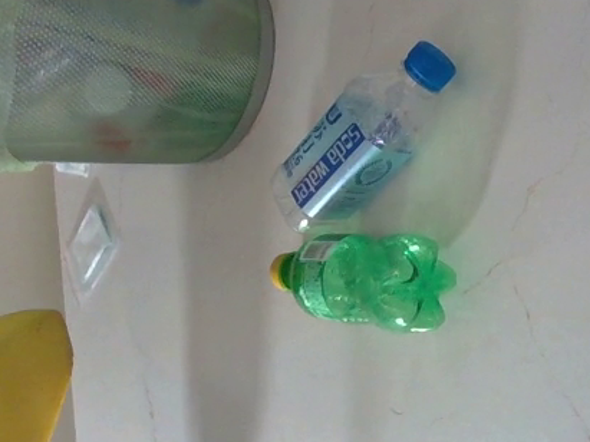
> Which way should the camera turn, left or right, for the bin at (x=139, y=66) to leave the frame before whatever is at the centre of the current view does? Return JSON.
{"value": "right"}
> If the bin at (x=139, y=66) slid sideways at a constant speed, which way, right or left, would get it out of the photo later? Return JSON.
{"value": "right"}
